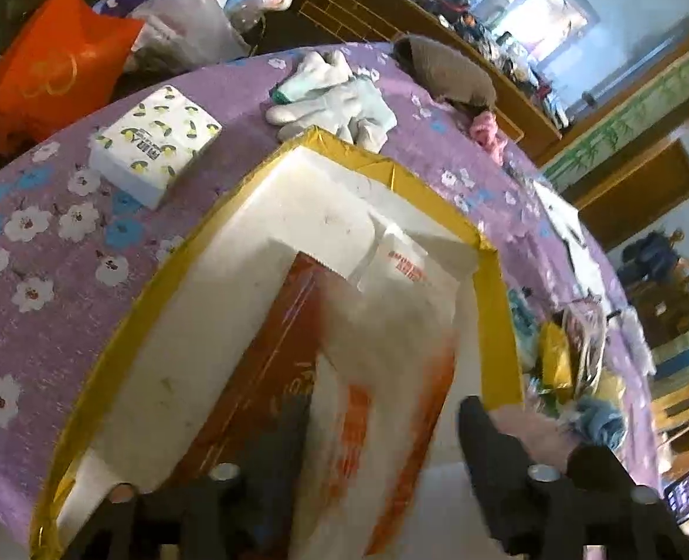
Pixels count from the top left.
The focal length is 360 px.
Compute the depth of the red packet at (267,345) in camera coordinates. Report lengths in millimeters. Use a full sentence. Along the camera's viewing axis, the red packet at (267,345) is 145 millimeters out.
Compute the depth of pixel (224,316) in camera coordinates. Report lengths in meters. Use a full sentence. In this image, the depth of pixel (224,316) is roughly 0.159 meters.
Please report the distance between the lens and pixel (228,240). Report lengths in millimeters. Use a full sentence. The camera is separated from pixel (228,240) by 181 millimeters.
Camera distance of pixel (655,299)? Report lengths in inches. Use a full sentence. Pixel (655,299) lies at roughly 101.6 inches from the camera.
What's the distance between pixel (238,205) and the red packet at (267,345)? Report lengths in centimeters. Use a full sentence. Going straight from pixel (238,205) to the red packet at (267,345) covers 8.2 centimeters.
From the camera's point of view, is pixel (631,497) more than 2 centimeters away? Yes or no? yes
